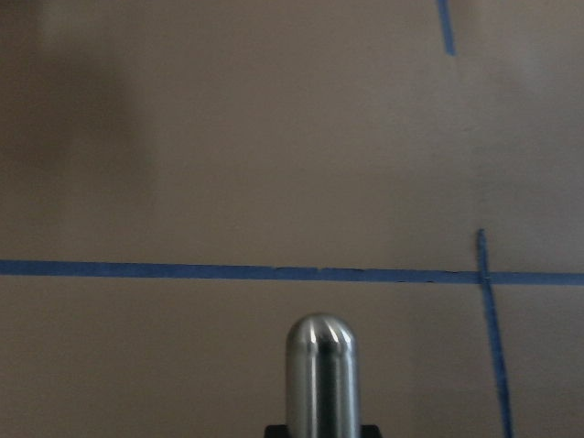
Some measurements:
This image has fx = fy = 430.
point 242,59 depth from viewpoint = 0.349 m
estimated depth of point 308,99 = 0.350 m
point 536,270–point 372,135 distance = 0.173 m
distance camera to point 141,17 = 0.343 m
further back: point 518,15 or point 536,270 = point 518,15
point-to-point distance point 518,15–point 482,81 = 0.098 m
